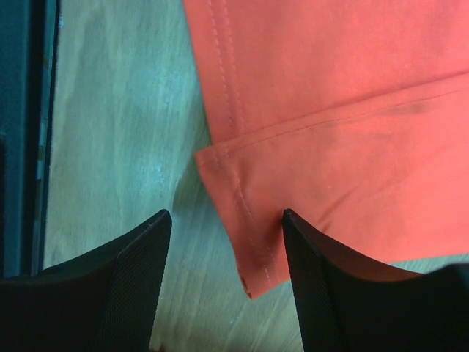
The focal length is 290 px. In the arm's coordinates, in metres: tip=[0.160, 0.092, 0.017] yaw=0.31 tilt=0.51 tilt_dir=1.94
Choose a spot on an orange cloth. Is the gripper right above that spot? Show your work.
Orange cloth: pixel (335, 99)
Going straight down, the gripper lands at: (225, 210)
Offset right in the picture ~ 0.053 m
Offset up in the picture ~ 0.058 m
Picture right, in the arm's axes = (cos(yaw), sin(yaw)) = (cos(0.31), sin(0.31)) = (0.952, 0.305)
Picture up, in the arm's axes = (-sin(yaw), cos(yaw)) = (-0.305, 0.952)
Move = offset right * picture right + offset up * picture up = 0.053 * (0.952, 0.305) + 0.058 * (-0.305, 0.952) = (0.033, 0.071) m
Goal = tip + move = (0.160, 0.092) + (0.033, 0.071) = (0.193, 0.163) m
Length of the move = sqrt(0.033**2 + 0.071**2) = 0.078 m
Lined up (within 0.02 m)? 0.078 >= 0.02, so no
